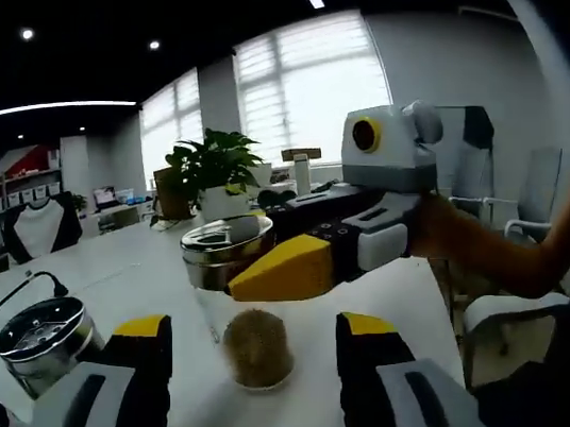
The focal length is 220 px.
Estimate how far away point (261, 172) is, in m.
1.37
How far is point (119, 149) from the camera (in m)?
4.20
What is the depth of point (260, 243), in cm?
10.6
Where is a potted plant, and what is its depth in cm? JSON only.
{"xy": [212, 173], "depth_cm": 84.0}
